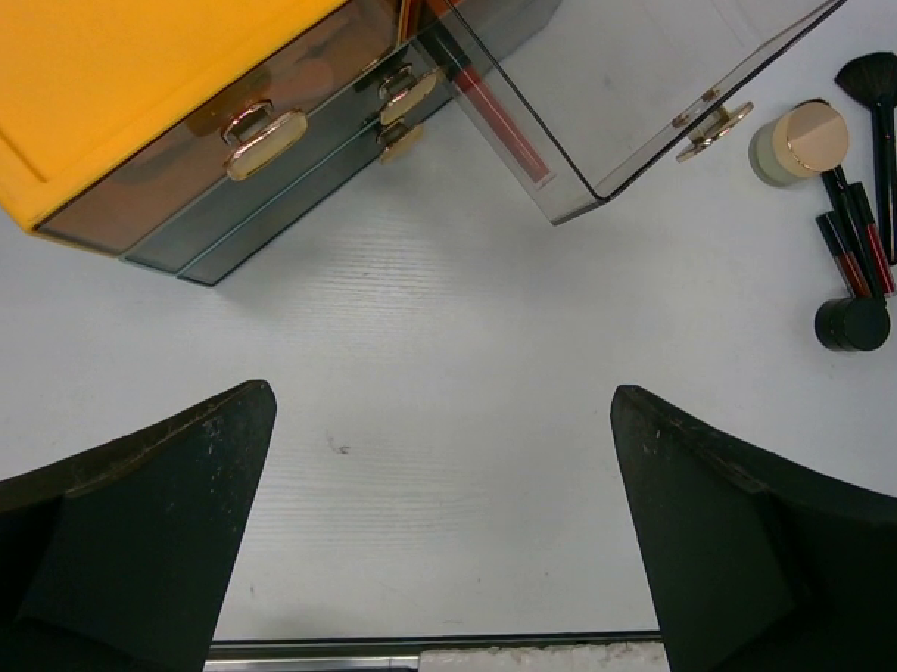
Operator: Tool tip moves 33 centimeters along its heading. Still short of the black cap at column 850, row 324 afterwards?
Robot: No.
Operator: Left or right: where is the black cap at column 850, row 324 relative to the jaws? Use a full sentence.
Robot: Relative to the gripper, the black cap at column 850, row 324 is on the right.
